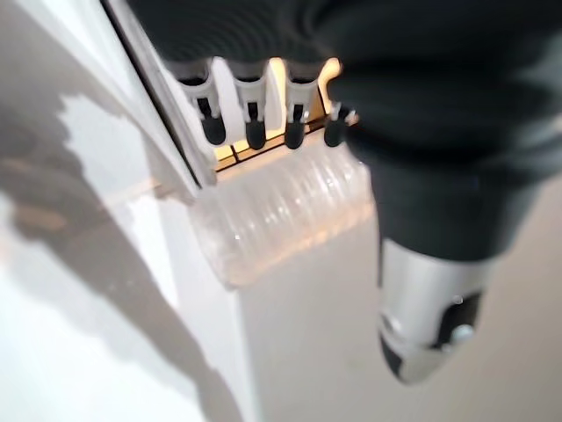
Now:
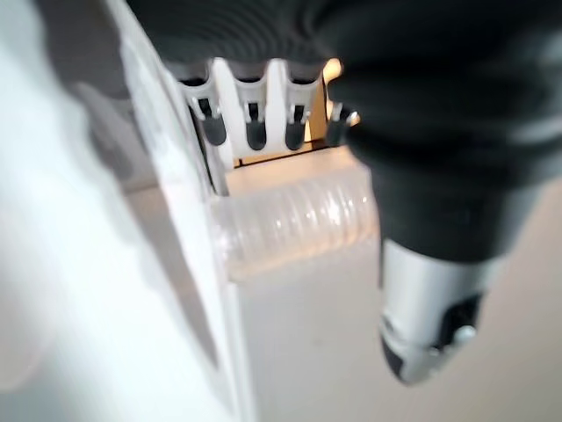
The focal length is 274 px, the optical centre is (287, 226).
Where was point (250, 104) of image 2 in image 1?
on the gripper
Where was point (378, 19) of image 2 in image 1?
on the gripper
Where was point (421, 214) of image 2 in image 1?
on the gripper
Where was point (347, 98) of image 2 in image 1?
on the gripper
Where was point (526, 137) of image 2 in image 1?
on the gripper
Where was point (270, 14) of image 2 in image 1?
on the gripper
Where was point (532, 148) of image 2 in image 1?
on the gripper
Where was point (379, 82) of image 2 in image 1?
on the gripper
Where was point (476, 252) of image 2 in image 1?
on the gripper
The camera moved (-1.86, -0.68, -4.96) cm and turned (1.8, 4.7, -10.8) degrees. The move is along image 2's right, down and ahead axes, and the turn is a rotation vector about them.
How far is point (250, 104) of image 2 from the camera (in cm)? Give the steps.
Same point in image 1: it moves with the camera, so can't triangulate
Estimated depth ≈ 16.6 cm
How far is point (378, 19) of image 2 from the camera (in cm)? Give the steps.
Same point in image 1: it moves with the camera, so can't triangulate
Estimated depth ≈ 4.6 cm
